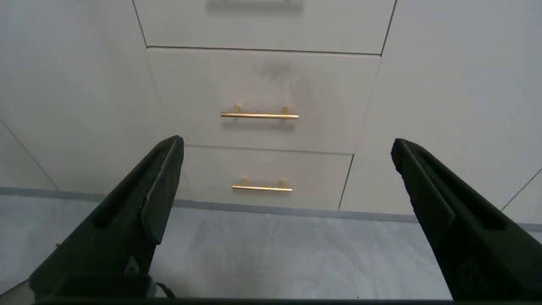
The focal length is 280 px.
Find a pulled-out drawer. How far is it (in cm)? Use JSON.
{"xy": [311, 173], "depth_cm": 61.9}
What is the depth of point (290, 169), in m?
0.617
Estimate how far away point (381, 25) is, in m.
0.394
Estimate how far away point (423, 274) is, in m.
0.674
